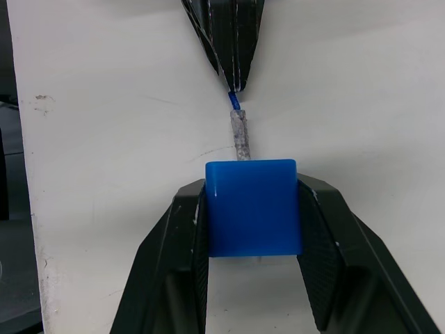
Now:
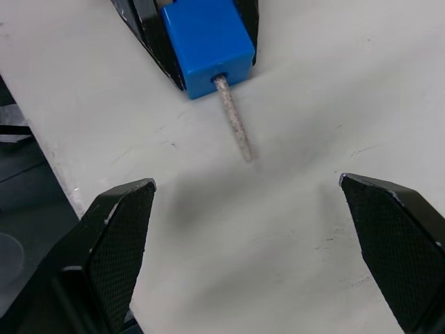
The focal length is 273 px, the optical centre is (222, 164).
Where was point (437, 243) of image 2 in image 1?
on the gripper
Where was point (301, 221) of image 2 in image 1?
out of view
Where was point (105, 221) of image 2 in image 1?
on the gripper
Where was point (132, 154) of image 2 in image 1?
hidden
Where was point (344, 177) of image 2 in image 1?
on the gripper
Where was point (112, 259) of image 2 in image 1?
on the gripper
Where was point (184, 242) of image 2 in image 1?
out of view
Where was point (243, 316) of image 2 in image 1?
out of view
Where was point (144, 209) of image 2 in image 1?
on the gripper
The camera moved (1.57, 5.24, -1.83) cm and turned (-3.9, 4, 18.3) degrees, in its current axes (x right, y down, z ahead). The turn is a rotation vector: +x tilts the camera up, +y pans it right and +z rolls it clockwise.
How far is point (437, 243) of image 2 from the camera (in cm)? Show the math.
In image 1: it moves with the camera, so can't triangulate
Estimated depth ~ 5.8 cm
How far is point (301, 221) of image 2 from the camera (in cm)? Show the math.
In image 1: out of view, so can't triangulate
Estimated depth ~ 11.8 cm
